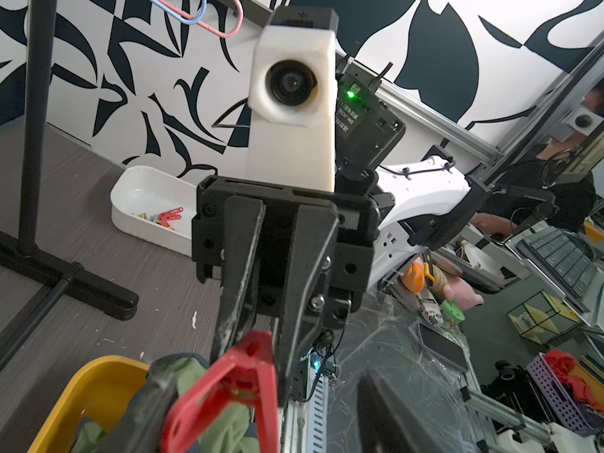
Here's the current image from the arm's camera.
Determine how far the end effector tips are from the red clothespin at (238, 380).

0.8 cm

